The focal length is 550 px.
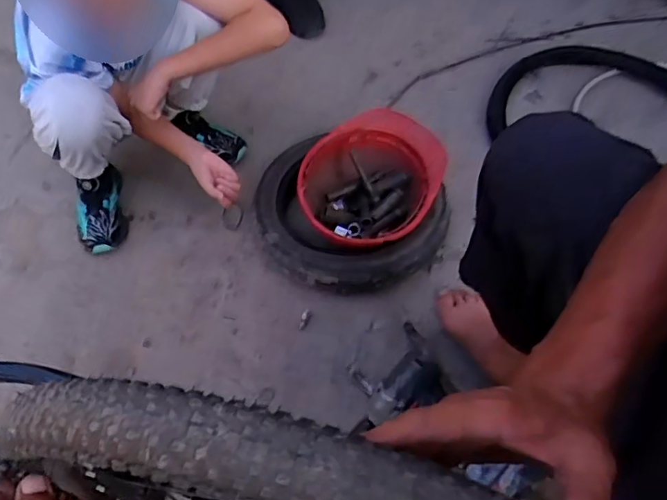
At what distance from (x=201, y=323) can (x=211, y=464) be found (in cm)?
75.3

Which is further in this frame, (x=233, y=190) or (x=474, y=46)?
(x=474, y=46)

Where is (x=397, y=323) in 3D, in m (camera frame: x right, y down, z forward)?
(0.106, 0.124, 0.933)

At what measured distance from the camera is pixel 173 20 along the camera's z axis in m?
0.854

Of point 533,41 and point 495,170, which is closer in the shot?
point 495,170

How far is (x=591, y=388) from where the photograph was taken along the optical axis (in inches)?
13.43

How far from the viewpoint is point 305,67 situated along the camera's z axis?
4.717 feet

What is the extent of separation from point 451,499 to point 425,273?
2.443 feet

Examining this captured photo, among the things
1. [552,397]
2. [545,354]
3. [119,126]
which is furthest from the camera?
[119,126]

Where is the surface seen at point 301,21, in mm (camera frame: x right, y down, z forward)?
(-84, -596, 1426)

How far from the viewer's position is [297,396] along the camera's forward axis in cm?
88.5

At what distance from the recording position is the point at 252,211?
3.483ft

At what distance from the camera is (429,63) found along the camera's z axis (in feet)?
4.306

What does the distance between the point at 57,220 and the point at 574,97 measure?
116.7 centimetres

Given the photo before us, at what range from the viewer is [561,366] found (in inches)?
14.11

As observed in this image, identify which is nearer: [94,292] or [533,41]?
[94,292]

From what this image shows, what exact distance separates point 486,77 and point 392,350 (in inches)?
29.95

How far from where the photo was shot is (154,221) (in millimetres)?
1077

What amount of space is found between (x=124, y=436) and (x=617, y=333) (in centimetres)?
29.8

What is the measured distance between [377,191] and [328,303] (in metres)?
0.223

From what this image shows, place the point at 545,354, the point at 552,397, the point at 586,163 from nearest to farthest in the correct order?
the point at 552,397 < the point at 545,354 < the point at 586,163

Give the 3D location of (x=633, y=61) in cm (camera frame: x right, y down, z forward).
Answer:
(66.7, -42.0, 128.1)

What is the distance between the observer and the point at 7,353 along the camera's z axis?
0.984 metres
